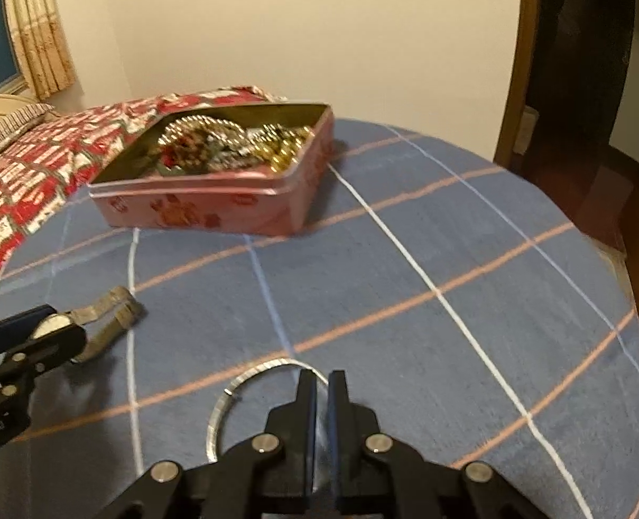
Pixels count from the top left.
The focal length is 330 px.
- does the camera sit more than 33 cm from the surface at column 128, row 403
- no
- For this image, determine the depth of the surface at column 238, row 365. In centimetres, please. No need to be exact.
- 16 cm
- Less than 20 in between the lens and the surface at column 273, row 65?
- no
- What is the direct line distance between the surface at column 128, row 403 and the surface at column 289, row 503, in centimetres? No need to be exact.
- 13 cm
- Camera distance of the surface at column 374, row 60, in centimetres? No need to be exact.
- 116 cm
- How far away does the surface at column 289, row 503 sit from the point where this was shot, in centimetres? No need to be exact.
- 6 cm
